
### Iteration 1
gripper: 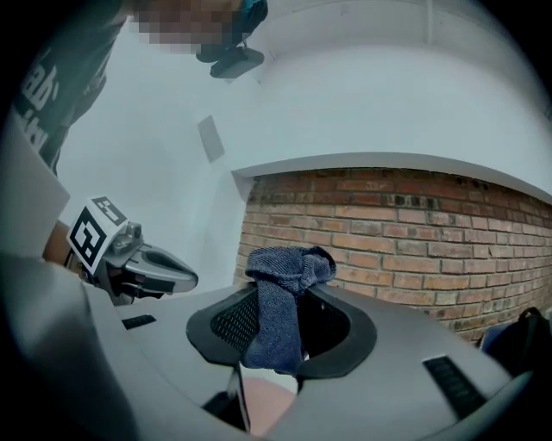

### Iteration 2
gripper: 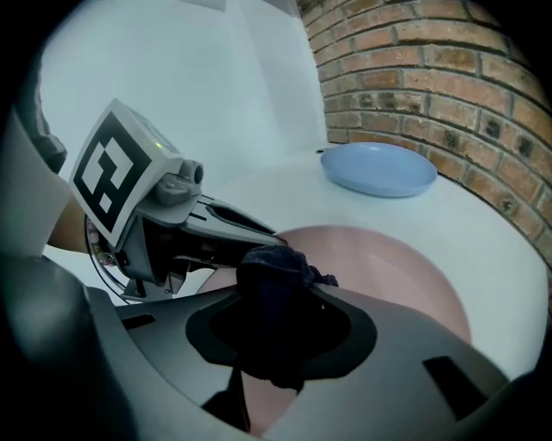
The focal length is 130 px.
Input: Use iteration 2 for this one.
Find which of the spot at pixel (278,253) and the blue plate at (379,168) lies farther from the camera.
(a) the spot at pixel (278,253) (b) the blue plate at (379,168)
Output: b
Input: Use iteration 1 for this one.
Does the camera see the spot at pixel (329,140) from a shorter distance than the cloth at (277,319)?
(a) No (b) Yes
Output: a
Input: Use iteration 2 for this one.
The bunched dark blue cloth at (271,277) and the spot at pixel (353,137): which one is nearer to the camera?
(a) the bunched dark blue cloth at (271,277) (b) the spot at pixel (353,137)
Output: a
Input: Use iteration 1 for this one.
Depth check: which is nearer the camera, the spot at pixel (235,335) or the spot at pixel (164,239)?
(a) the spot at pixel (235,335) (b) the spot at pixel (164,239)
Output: a
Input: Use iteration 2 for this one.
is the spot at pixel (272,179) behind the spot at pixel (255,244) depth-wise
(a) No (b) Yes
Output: b
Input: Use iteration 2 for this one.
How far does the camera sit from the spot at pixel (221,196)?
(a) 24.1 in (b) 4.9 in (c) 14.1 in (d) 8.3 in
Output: c
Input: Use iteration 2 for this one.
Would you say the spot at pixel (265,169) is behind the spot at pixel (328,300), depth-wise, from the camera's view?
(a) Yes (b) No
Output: a
